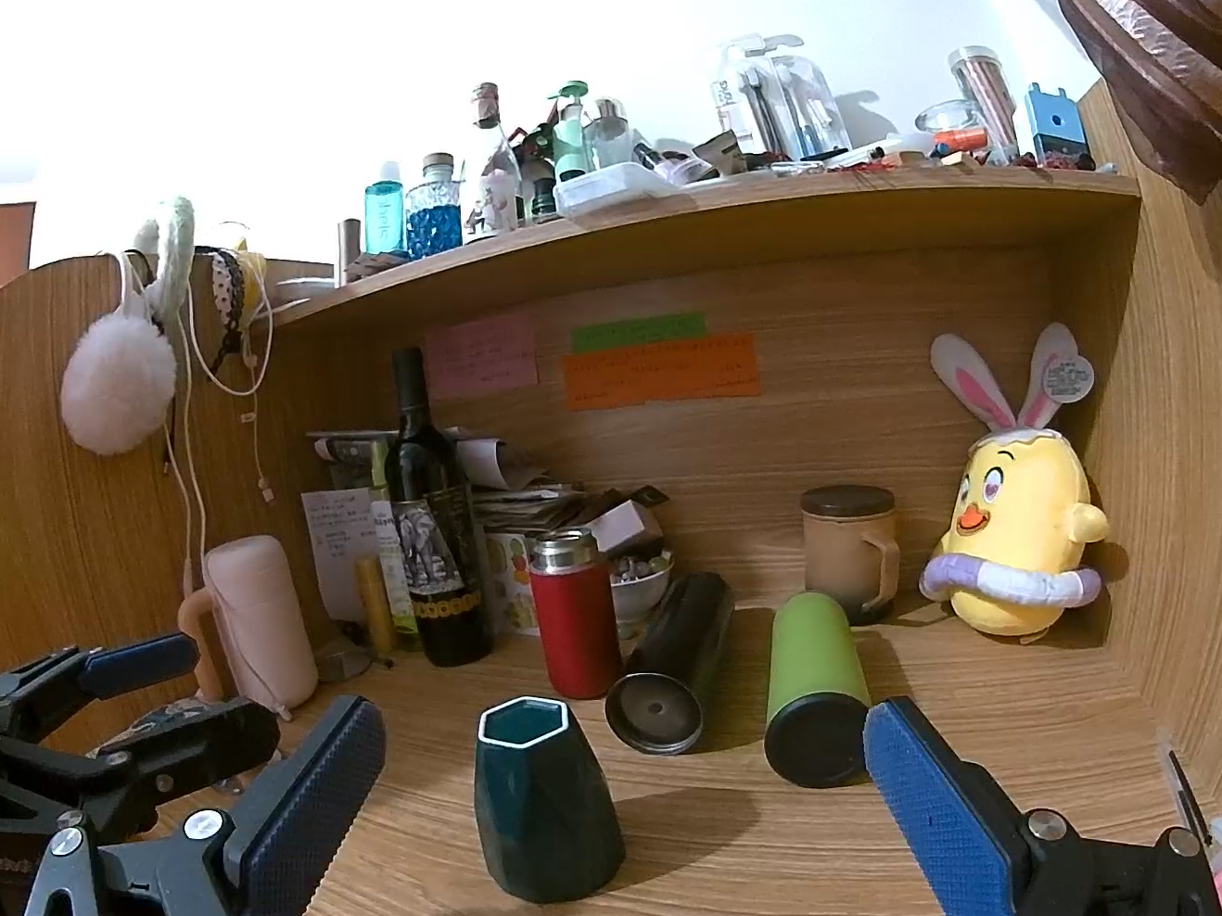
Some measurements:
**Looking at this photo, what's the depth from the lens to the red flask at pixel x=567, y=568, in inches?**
Looks like 16.3 inches.

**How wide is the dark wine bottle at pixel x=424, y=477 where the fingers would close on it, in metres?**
0.070 metres or so.

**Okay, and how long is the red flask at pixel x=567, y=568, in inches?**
My estimate is 5.2 inches.

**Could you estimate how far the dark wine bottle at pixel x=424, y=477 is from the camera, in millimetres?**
That's 479 millimetres.

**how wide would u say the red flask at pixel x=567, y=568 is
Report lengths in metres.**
I'd say 0.057 metres.

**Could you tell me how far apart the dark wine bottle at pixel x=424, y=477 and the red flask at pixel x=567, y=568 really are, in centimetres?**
Around 16.7 centimetres.

